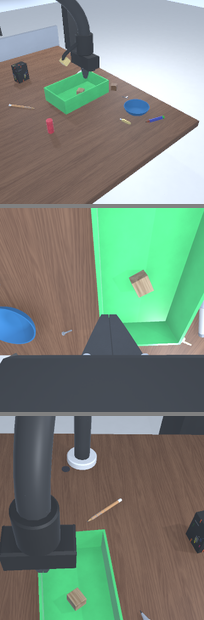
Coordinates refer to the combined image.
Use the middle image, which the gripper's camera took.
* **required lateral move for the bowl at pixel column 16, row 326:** left
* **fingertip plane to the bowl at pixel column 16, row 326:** 11.2 cm
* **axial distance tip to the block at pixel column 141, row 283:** 9.0 cm
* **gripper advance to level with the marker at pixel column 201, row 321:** 10.3 cm
